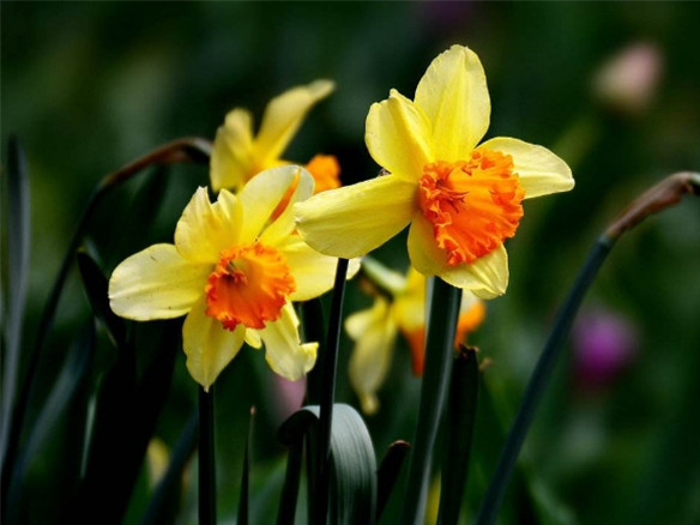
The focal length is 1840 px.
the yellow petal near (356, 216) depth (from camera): 55.0 cm.
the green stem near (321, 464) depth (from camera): 57.7 cm.
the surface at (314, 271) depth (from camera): 58.8 cm.
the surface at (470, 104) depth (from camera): 56.2 cm.
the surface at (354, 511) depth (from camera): 58.0 cm.
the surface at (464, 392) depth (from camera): 59.8 cm.
